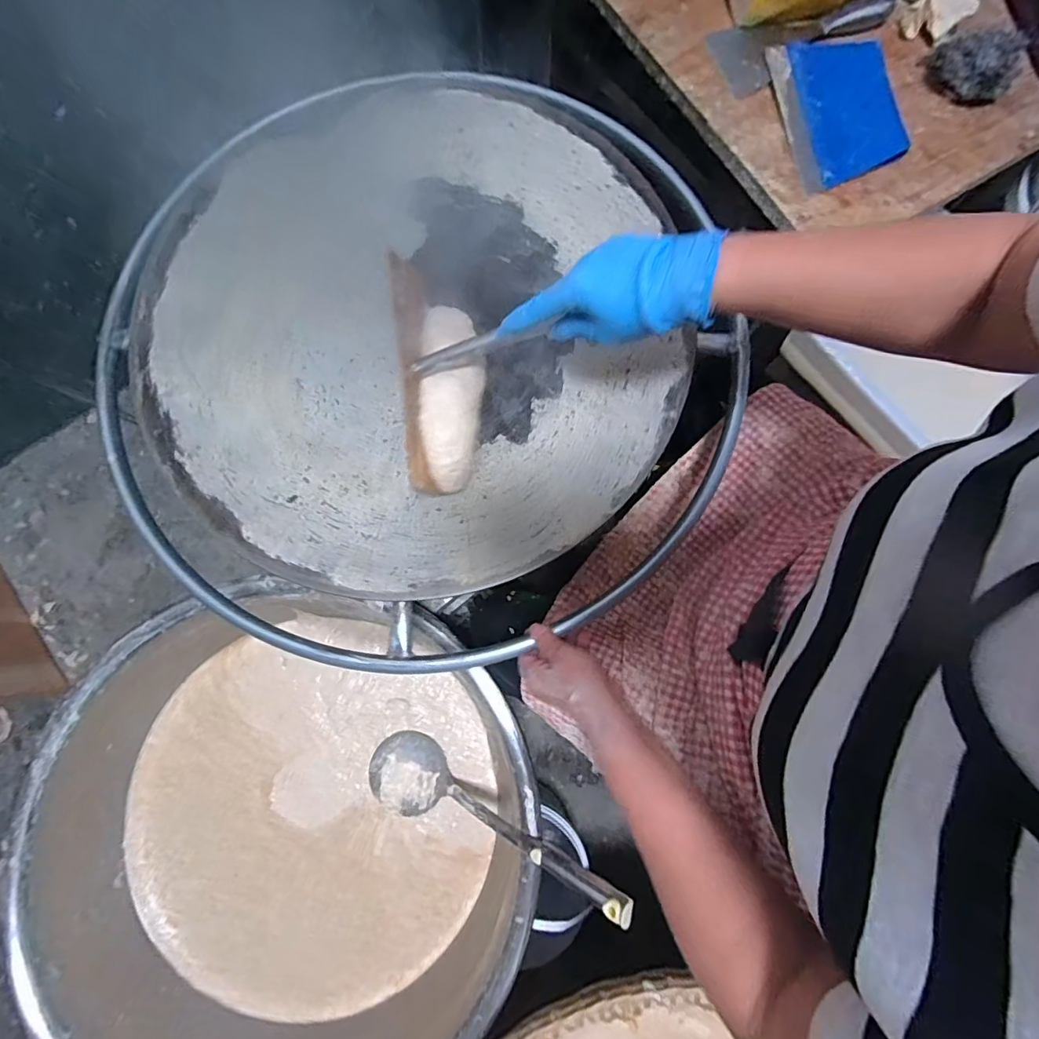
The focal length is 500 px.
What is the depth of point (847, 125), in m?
0.568
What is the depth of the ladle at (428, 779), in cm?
59.4
